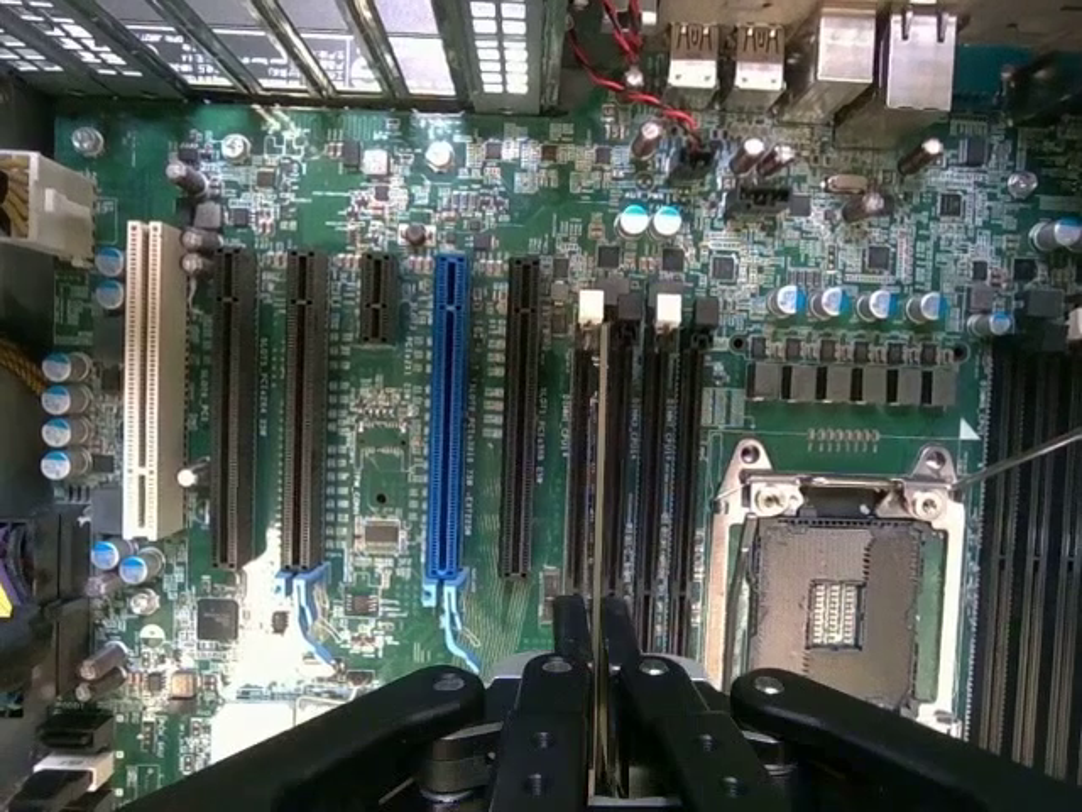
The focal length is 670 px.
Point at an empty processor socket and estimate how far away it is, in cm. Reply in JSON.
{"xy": [837, 592], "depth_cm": 19.6}
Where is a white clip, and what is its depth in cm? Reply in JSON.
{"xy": [590, 305], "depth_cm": 17.6}
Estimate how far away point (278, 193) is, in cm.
19.0
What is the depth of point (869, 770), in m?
0.085
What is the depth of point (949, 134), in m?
0.193
